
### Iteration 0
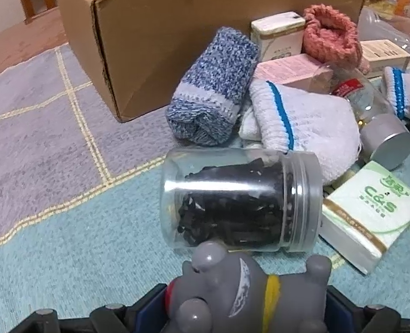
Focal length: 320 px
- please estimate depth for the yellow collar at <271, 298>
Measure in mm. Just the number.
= 116
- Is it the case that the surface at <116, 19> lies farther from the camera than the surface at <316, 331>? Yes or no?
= yes
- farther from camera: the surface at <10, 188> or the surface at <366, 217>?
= surface at <10, 188>
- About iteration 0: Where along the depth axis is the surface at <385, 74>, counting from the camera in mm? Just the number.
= 256
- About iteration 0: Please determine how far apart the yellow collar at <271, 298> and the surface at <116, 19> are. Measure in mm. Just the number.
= 194

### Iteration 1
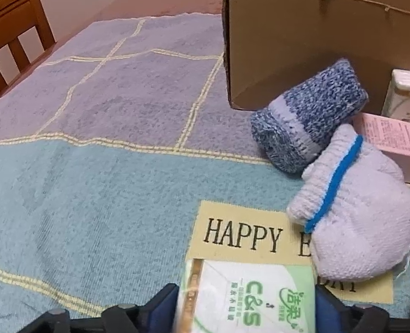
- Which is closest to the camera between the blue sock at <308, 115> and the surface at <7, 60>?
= blue sock at <308, 115>
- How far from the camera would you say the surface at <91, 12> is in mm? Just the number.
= 1368
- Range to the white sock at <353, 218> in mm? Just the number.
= 141
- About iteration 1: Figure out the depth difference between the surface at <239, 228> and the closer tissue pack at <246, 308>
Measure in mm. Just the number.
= 60
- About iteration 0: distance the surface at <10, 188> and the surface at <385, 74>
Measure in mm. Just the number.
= 337

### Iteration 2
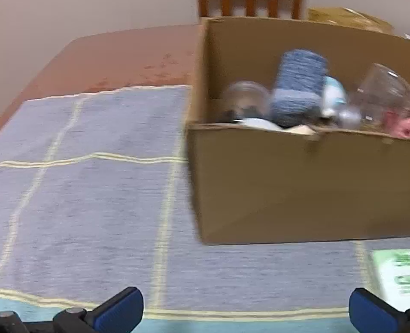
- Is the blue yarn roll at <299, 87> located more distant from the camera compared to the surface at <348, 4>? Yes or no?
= no
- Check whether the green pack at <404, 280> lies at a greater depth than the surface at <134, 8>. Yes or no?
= no
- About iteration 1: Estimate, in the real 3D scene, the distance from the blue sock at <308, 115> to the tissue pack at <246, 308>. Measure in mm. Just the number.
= 112
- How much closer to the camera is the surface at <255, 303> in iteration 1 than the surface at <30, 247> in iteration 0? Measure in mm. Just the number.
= 53
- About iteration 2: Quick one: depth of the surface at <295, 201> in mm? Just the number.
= 192
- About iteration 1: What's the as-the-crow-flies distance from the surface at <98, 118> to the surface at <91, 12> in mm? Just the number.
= 1390
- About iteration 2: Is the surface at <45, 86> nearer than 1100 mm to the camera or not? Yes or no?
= yes
